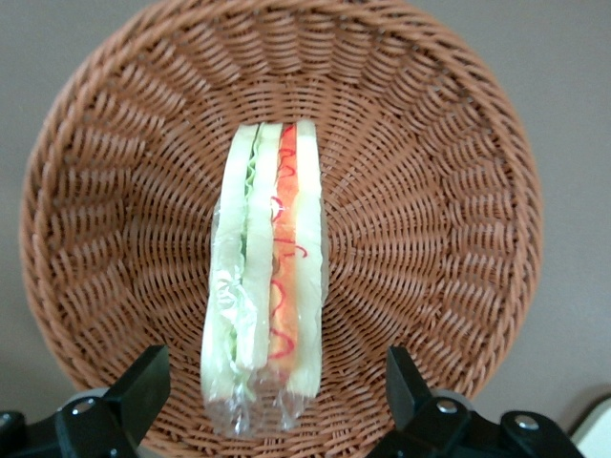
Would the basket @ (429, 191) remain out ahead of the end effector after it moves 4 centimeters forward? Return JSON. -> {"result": true}
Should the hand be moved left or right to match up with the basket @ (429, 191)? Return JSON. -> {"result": "right"}
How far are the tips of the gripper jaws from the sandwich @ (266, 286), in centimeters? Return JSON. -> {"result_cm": 3.2}
